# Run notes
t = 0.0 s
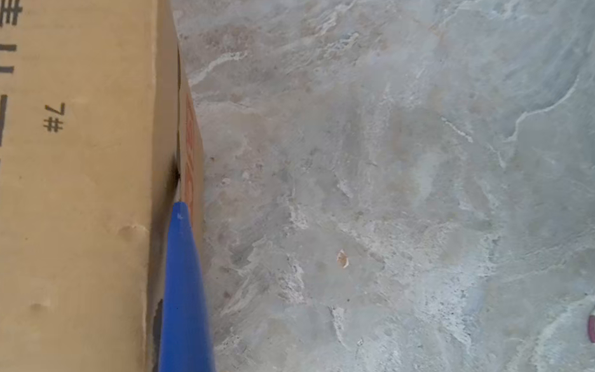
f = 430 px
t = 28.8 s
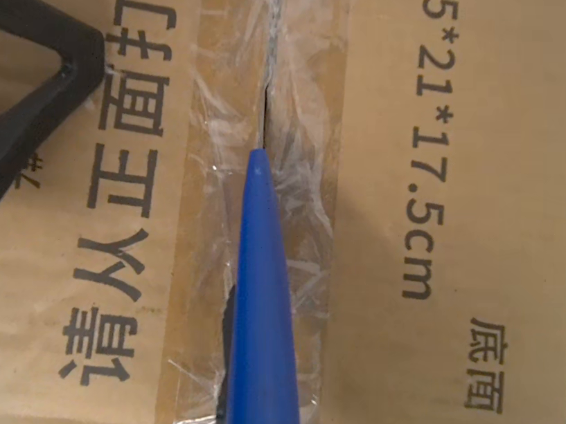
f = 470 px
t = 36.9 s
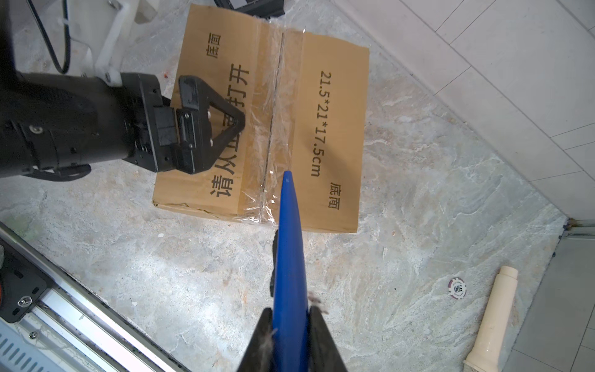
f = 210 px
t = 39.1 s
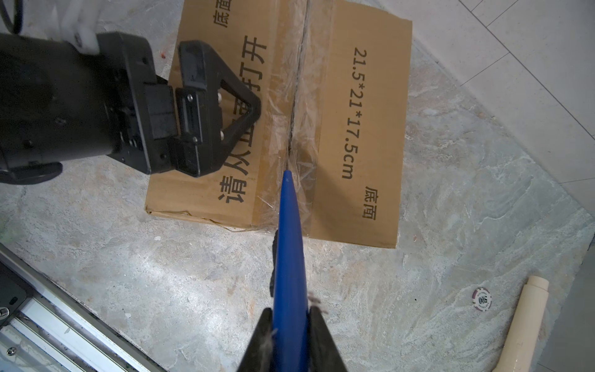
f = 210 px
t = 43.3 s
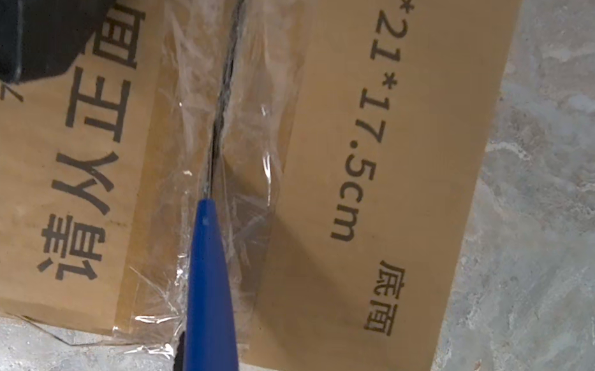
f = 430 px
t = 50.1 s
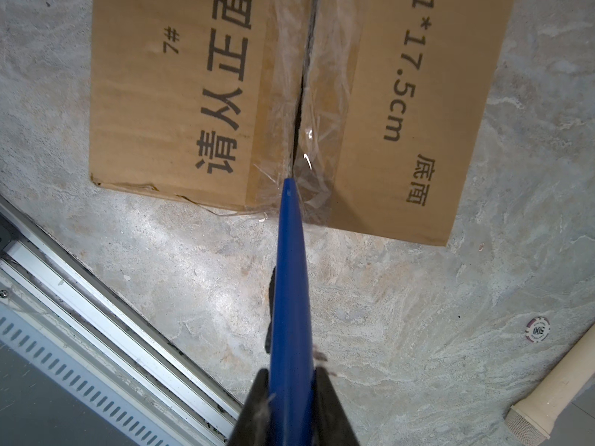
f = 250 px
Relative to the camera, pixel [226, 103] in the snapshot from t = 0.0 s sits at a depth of 14.1 inches.
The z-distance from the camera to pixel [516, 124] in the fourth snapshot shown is 17.6 inches.
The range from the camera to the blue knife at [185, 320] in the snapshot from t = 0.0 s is 4.0 inches.
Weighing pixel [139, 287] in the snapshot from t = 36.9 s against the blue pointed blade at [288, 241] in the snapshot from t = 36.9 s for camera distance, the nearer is the blue pointed blade at [288, 241] in the snapshot from t = 36.9 s.
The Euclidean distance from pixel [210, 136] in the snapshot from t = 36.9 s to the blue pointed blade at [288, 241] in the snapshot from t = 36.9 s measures 4.9 inches.
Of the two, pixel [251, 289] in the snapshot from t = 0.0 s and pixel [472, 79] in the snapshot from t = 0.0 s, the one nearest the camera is pixel [251, 289] in the snapshot from t = 0.0 s.
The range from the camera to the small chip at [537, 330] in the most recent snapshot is 16.0 inches.
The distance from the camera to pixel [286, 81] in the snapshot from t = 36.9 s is 9.1 inches.
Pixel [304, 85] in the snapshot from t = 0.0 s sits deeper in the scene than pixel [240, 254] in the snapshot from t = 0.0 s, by 1.9 inches.
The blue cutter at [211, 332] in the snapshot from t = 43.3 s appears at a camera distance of 3.7 inches.
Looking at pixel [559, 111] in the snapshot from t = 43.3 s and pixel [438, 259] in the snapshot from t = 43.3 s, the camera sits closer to pixel [438, 259] in the snapshot from t = 43.3 s.
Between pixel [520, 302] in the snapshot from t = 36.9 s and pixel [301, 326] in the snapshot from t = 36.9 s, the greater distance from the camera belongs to pixel [520, 302] in the snapshot from t = 36.9 s.
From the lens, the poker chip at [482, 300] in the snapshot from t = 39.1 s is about 15.6 inches away.
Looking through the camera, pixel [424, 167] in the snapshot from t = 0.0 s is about 14.0 inches away.
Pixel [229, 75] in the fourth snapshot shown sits 5.3 inches from the camera.
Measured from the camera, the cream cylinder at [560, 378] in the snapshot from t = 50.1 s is 15.6 inches away.
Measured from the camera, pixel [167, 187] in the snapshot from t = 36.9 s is 8.0 inches away.
